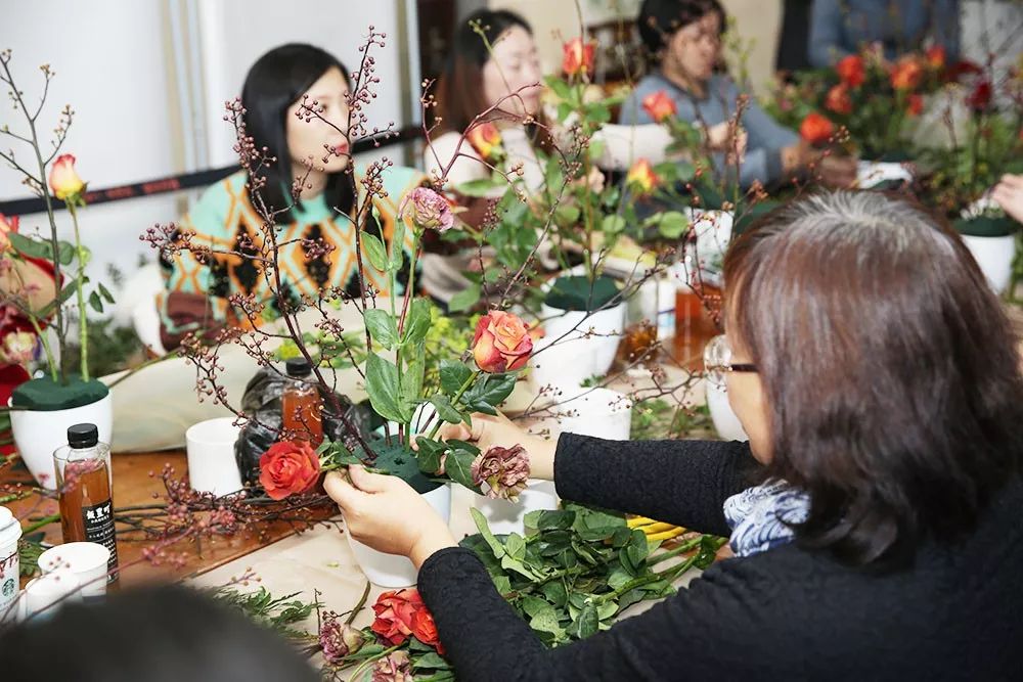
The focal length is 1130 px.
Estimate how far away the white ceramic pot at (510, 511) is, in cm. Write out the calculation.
Endpoints: (474, 507), (554, 488)
Actual size ≈ 9.8 cm
Size in pixels = √((554 − 474)² + (507 − 488)²) = 82 px
Depth = focal length × actual size ÷ size in pixels = 1130 × 9.8 ÷ 82 = 135.0 cm
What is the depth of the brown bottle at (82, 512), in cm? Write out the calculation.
Endpoints: (98, 430), (109, 583)
Actual size ≈ 17.6 cm
Size in pixels = √((109 − 98)² + (583 − 430)²) = 153 px
Depth = focal length × actual size ÷ size in pixels = 1130 × 17.6 ÷ 153 = 130.0 cm
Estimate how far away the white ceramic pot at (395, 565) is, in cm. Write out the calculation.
Endpoints: (347, 542), (450, 492)
Actual size ≈ 13.1 cm
Size in pixels = √((450 − 347)² + (542 − 492)²) = 114 px
Depth = focal length × actual size ÷ size in pixels = 1130 × 13.1 ÷ 114 = 129.9 cm
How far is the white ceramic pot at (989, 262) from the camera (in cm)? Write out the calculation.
Endpoints: (996, 236), (996, 294)
Actual size ≈ 11.2 cm
Size in pixels = 294 − 236 = 58 px
Depth = focal length × actual size ÷ size in pixels = 1130 × 11.2 ÷ 58 = 218.2 cm
